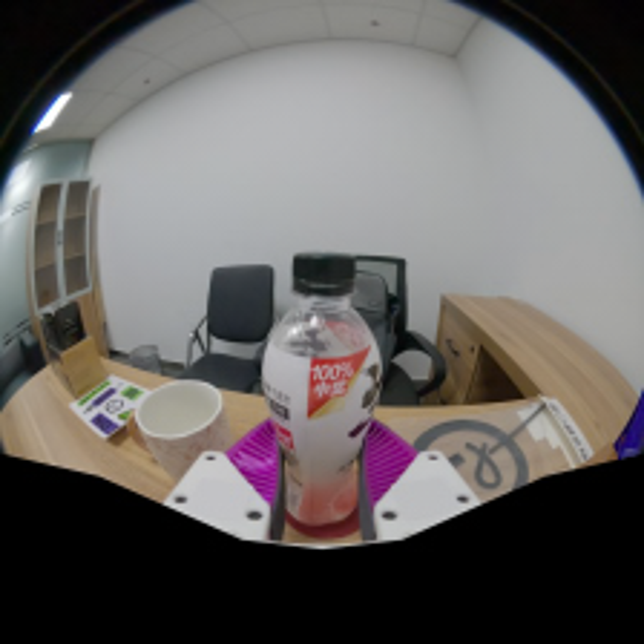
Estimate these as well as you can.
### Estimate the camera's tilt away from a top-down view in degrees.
71 deg

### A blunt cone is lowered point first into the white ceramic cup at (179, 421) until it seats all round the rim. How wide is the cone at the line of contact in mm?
83 millimeters

